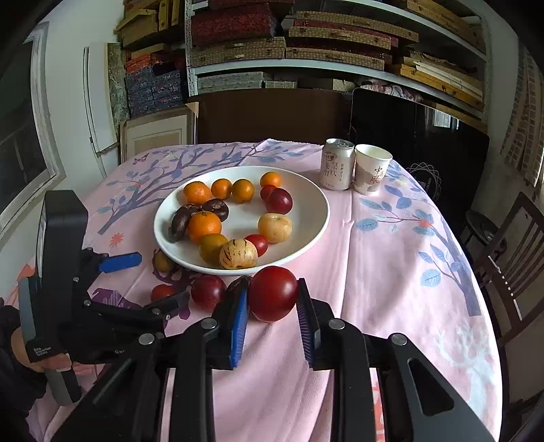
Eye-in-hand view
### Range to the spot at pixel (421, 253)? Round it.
approximately 10 inches

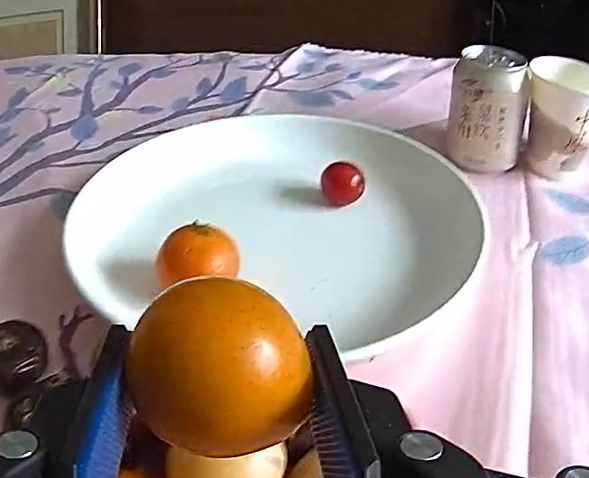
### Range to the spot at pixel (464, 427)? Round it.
approximately 10 inches

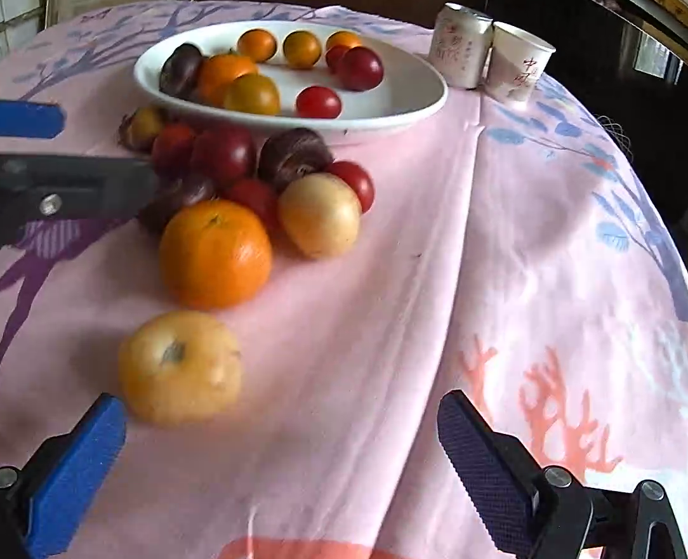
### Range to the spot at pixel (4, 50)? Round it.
approximately 32 inches

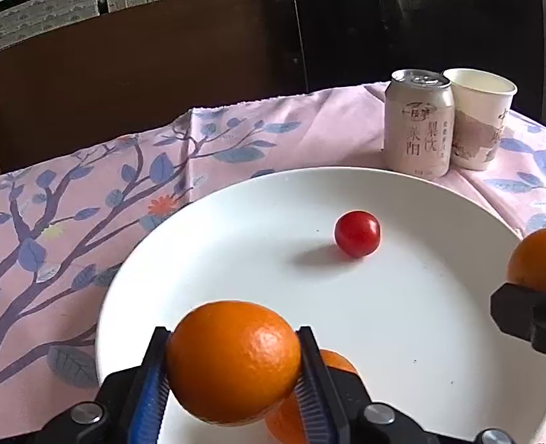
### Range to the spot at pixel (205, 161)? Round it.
approximately 16 inches

